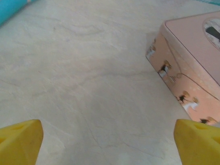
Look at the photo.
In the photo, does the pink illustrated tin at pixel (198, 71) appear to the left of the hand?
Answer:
Nope
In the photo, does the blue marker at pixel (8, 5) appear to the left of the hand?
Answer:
Yep
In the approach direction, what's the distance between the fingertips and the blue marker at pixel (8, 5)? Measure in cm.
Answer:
Roughly 25.7 centimeters
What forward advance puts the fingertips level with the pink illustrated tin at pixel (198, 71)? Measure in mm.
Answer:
Roughly 139 millimeters
